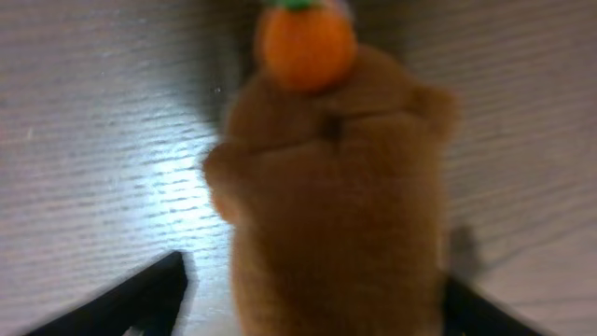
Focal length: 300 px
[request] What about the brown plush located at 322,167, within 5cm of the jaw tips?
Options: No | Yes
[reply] Yes
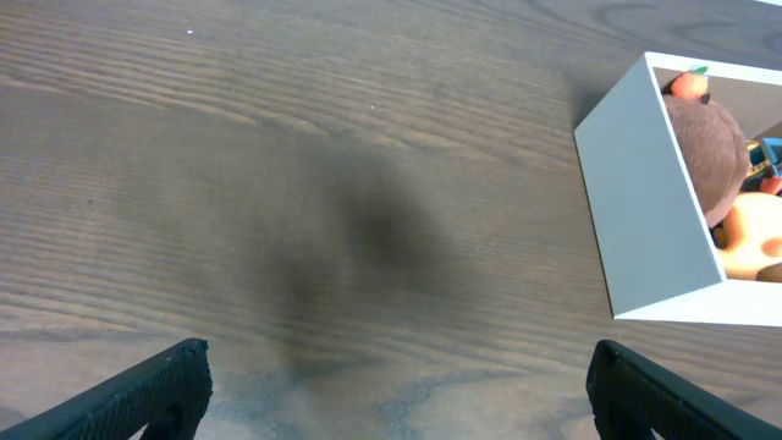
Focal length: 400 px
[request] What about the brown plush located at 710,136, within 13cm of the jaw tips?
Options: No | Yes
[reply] No
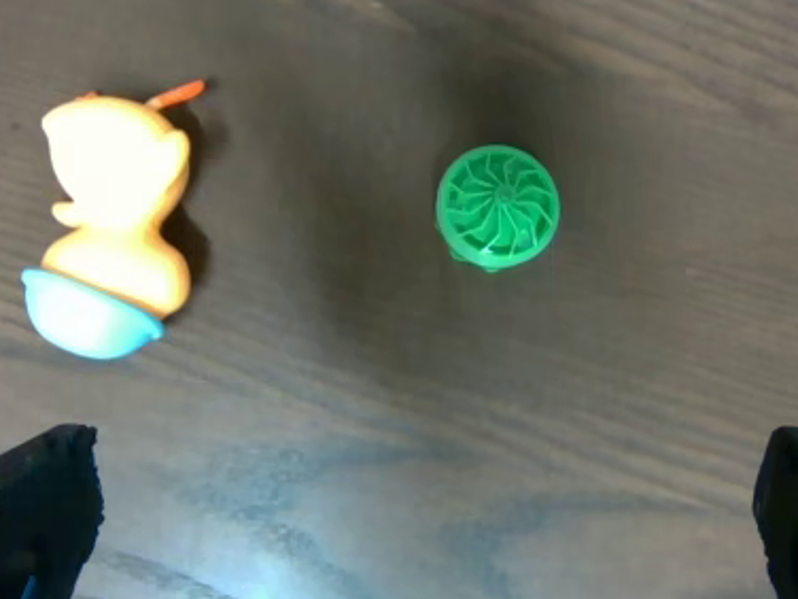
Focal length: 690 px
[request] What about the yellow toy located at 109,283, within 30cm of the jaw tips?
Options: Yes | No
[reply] Yes
